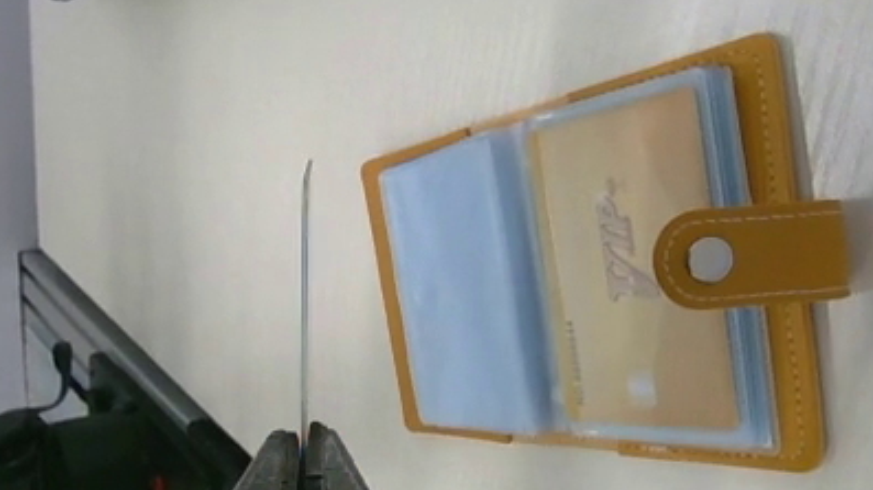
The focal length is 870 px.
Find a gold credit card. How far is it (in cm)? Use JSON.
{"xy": [647, 363], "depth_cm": 22.9}
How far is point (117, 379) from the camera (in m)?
0.594
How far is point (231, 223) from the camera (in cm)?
43.6
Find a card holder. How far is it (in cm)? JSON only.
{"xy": [603, 260], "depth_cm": 23.6}
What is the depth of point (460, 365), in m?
0.295
